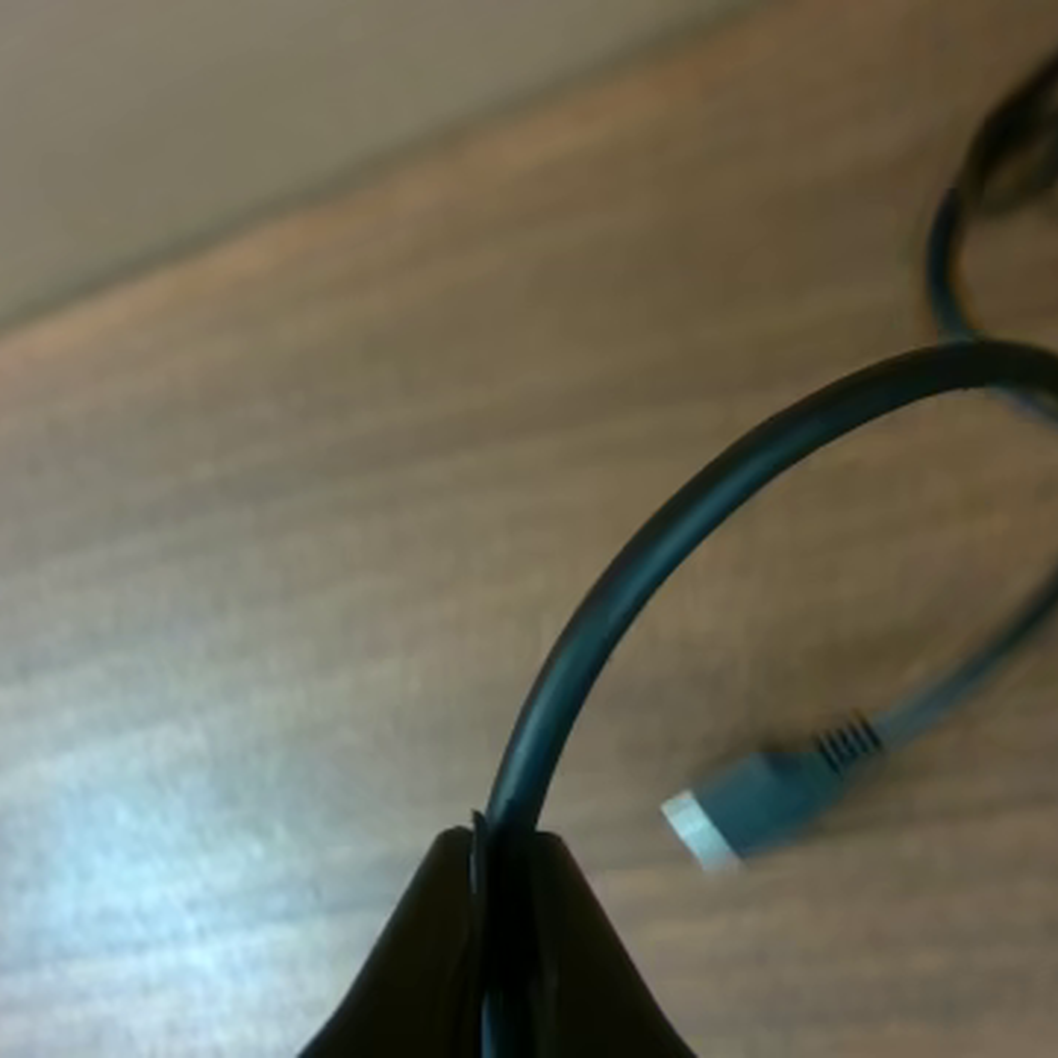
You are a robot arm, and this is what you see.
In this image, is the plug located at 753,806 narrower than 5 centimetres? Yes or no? yes
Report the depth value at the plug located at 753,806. 24.2 centimetres
